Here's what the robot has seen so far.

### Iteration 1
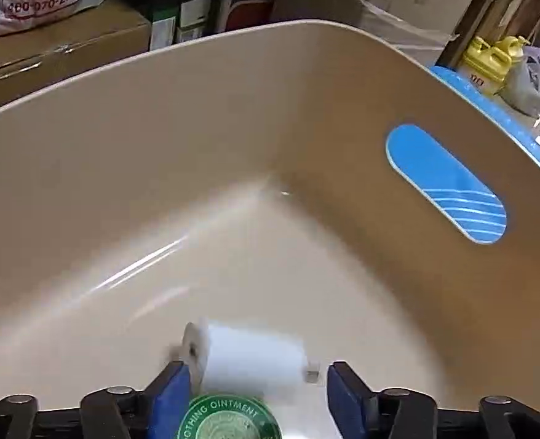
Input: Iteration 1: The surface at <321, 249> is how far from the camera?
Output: 0.279 m

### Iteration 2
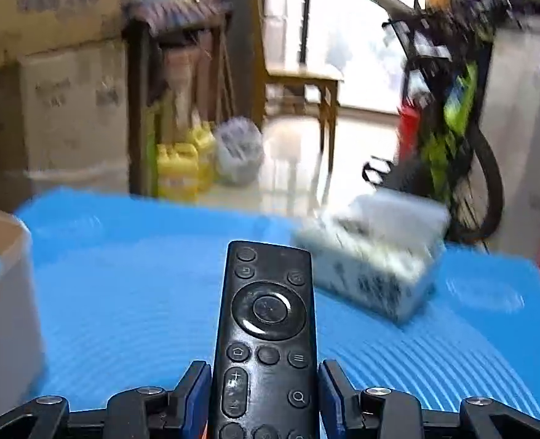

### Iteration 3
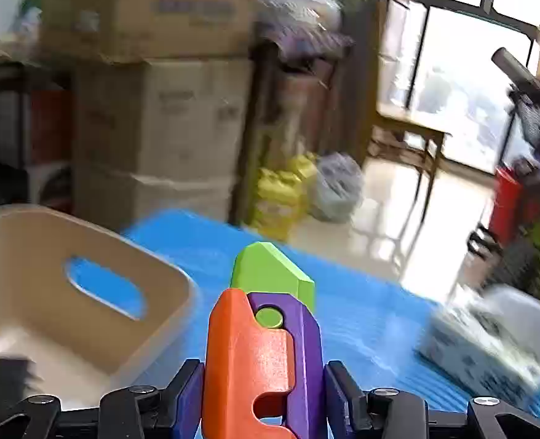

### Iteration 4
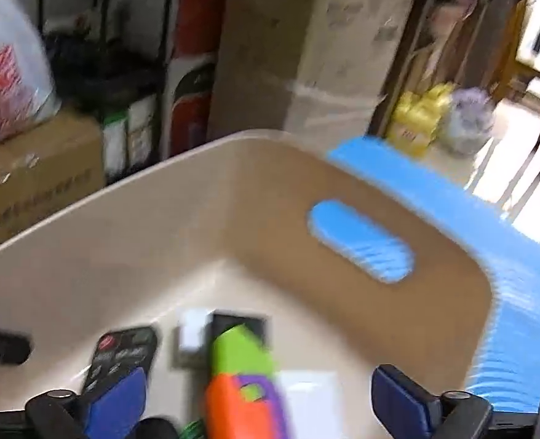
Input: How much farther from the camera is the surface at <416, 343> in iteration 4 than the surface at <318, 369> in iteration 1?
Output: 0.072 m
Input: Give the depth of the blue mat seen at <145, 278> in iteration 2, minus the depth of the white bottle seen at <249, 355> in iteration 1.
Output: 0.256 m
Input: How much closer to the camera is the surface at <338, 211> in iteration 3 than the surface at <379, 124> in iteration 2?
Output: 1.219 m
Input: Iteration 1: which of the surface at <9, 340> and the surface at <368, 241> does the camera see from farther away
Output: the surface at <368, 241>
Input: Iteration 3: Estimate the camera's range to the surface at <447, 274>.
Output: 1.640 m
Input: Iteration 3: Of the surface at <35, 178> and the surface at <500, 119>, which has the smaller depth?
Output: the surface at <35, 178>
